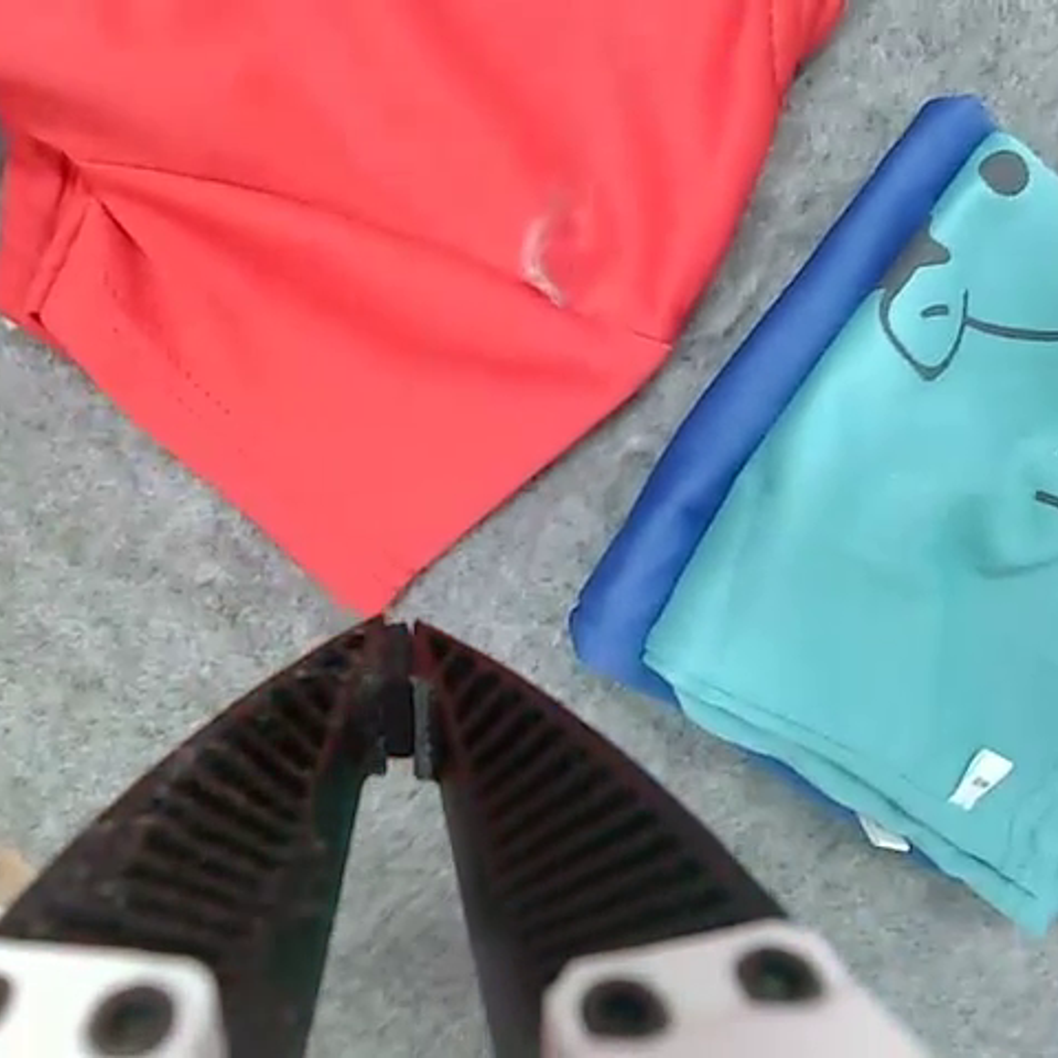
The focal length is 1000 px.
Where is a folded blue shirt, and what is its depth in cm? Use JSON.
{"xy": [697, 499], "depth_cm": 24.1}
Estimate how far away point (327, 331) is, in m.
0.238
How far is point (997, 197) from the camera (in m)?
0.220
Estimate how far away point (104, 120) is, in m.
0.211
